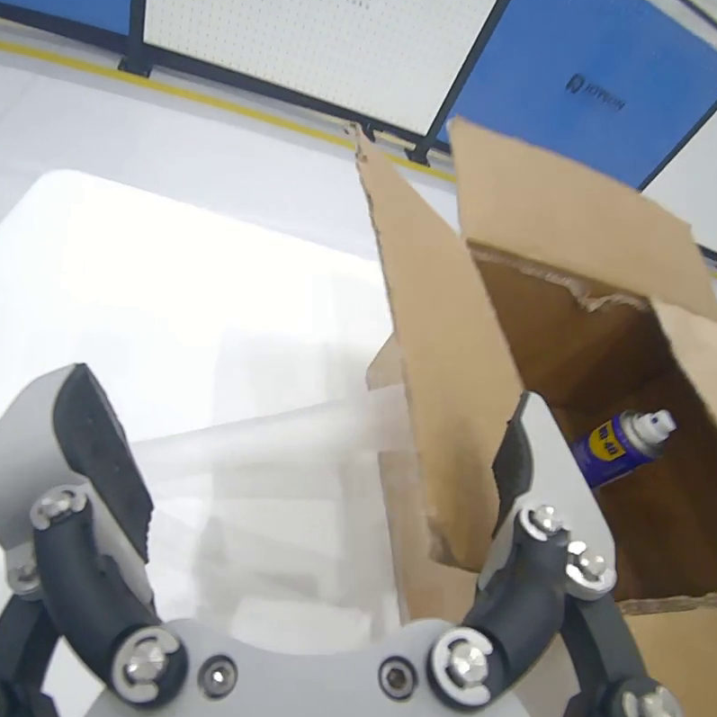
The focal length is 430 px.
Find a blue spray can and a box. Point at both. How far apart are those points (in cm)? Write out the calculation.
Blue spray can: at (622, 441), depth: about 33.2 cm
Box: at (587, 215), depth: about 35.2 cm
Difference across the image: about 18.7 cm
Depth difference = 35.2 - 33.2 = 2.0 cm
Total distance = sqrt(difference across the image^2 + depth difference^2) = sqrt(18.7^2 + 2.0^2) = 18.8 cm
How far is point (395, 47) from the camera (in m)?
1.88
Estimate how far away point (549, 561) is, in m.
0.08
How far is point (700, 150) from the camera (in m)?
2.26
